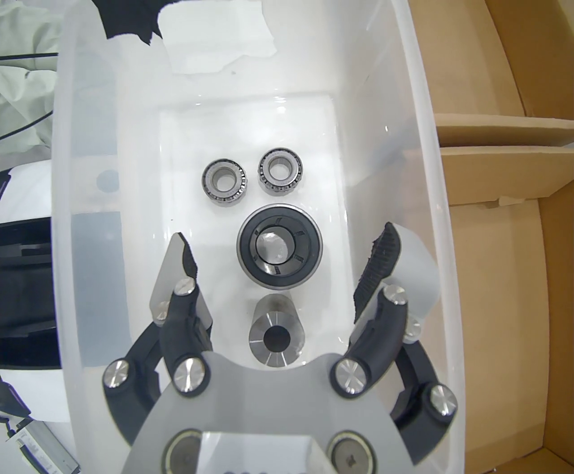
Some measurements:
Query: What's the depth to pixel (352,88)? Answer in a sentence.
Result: In this image, the depth of pixel (352,88) is roughly 7 in.
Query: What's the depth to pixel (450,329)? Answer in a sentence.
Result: In this image, the depth of pixel (450,329) is roughly 4 in.
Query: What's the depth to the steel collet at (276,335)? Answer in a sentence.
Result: In this image, the depth of the steel collet at (276,335) is roughly 6 in.
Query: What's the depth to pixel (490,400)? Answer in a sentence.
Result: In this image, the depth of pixel (490,400) is roughly 7 in.
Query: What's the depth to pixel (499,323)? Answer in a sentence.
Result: In this image, the depth of pixel (499,323) is roughly 7 in.
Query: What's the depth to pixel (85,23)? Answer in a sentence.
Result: In this image, the depth of pixel (85,23) is roughly 4 in.
